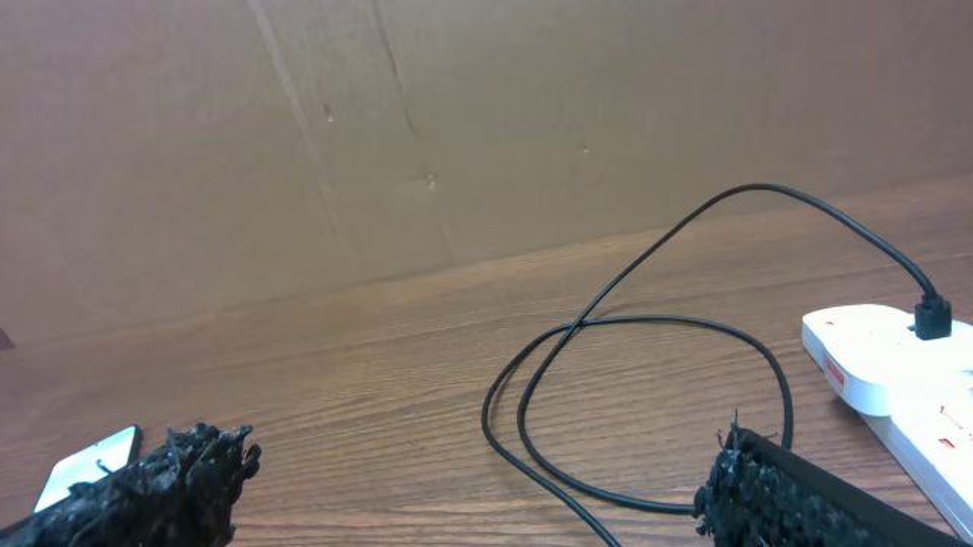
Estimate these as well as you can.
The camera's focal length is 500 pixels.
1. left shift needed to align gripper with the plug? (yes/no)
no
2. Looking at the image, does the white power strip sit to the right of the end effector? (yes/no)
yes
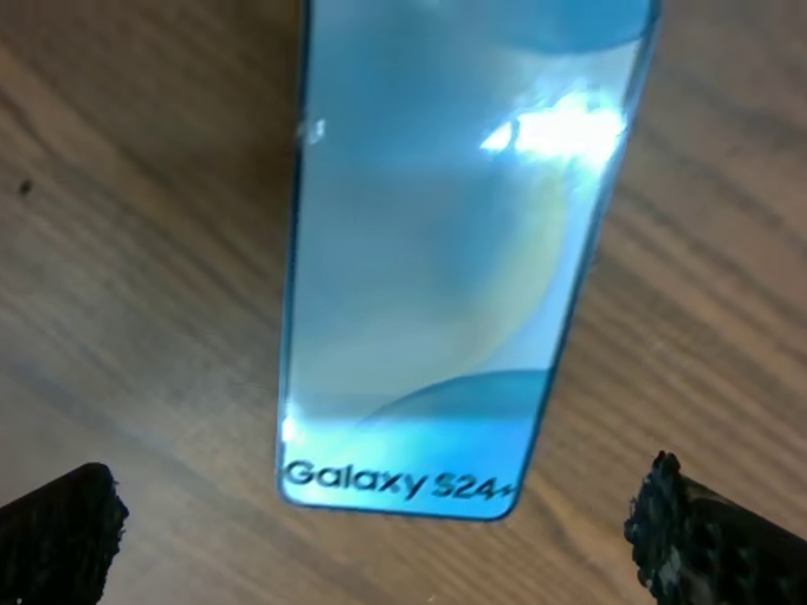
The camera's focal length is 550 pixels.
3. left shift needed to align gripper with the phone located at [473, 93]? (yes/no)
no
